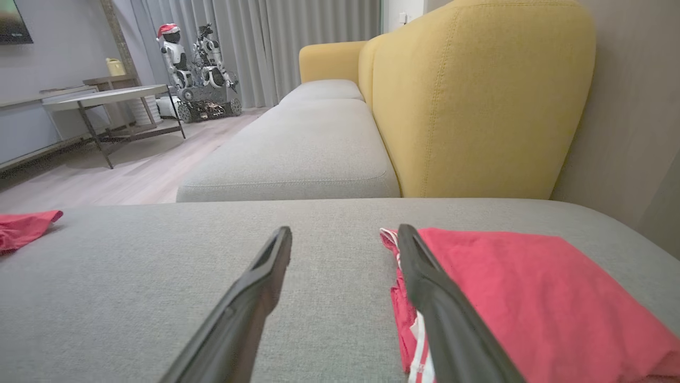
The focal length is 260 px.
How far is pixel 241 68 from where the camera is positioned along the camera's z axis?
11.341 ft

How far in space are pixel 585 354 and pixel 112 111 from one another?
3556mm

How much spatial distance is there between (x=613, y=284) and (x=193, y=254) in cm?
44.1

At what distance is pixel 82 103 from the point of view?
1628 mm

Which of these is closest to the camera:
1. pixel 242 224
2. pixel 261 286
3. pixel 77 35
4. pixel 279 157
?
pixel 261 286

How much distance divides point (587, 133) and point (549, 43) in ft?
0.621

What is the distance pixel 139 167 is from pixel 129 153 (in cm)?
49.0

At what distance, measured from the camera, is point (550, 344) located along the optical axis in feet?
0.596

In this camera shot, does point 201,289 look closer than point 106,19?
Yes

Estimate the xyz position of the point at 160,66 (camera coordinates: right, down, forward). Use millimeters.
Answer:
(-2440, -1985, 3454)

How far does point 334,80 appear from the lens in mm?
2536

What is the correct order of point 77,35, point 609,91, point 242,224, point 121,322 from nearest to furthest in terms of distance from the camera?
point 121,322 → point 242,224 → point 609,91 → point 77,35

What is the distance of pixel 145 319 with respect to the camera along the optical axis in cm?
24.4

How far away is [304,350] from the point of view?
212 millimetres

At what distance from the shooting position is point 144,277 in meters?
0.290

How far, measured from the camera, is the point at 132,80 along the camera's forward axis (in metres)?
2.693

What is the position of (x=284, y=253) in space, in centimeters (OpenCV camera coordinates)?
(-2.1, 1.5, 9.7)

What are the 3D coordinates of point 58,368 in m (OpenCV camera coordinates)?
(-0.240, 0.133, 0.207)

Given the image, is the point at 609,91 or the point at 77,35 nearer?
the point at 609,91

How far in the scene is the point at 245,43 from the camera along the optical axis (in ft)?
10.859

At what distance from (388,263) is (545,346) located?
14.9 cm

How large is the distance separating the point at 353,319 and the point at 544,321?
0.149m

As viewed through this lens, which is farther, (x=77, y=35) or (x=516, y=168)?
(x=77, y=35)
